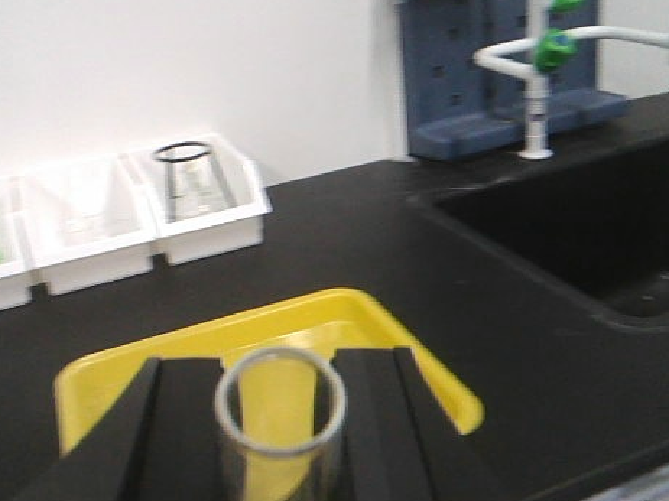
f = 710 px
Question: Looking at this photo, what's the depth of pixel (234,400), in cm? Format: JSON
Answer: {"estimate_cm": 10.6}

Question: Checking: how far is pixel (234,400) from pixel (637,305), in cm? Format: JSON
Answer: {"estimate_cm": 129.1}

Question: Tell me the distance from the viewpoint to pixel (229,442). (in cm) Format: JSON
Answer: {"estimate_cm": 9.9}

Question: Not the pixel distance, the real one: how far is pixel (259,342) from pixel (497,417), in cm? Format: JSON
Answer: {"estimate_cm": 25.7}

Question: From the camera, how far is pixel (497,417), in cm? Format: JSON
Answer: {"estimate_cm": 65.1}

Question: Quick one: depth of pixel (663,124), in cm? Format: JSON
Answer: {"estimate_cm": 133.0}

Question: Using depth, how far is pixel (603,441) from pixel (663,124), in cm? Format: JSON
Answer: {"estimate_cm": 88.6}

